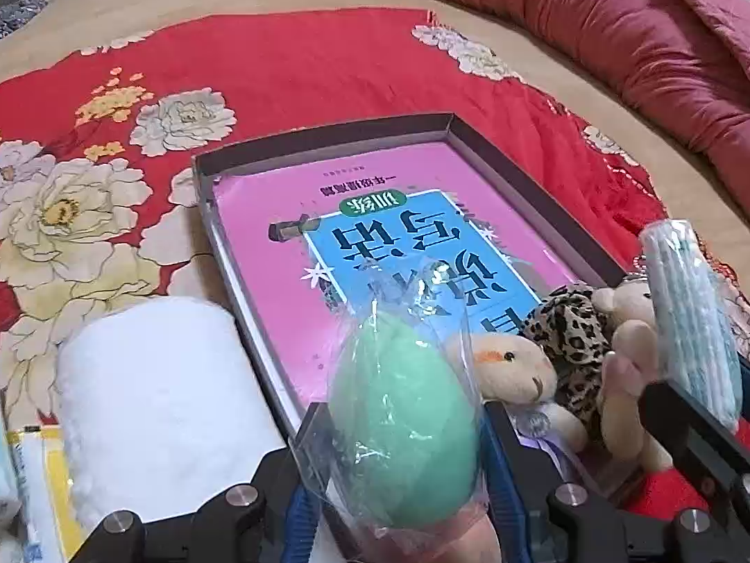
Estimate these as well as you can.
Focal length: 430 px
breadth of the green egg-shaped sponge: 3.5 cm
the white towel seen at <164, 414> / the green egg-shaped sponge seen at <399, 405> distance: 7.8 cm
the pink quilt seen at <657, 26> depth from viewpoint: 47.5 cm
